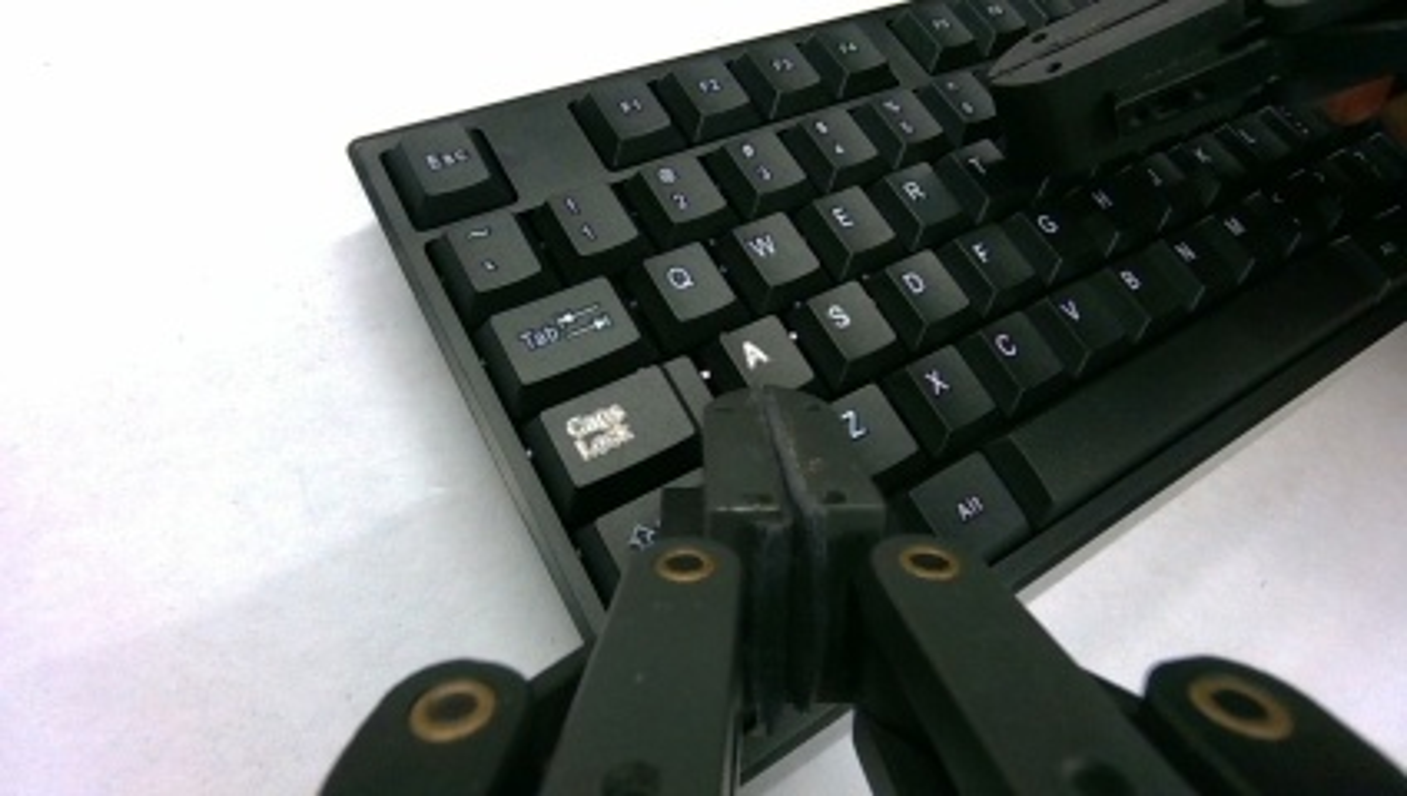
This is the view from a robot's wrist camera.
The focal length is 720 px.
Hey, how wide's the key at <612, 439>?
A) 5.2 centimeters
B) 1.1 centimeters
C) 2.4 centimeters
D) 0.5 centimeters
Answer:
C
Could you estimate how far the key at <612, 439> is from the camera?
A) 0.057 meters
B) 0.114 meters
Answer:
B
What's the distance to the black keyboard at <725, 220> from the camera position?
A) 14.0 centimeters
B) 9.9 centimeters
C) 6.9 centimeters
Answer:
A
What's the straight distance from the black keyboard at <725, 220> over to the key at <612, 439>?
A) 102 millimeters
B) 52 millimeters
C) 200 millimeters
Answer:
B
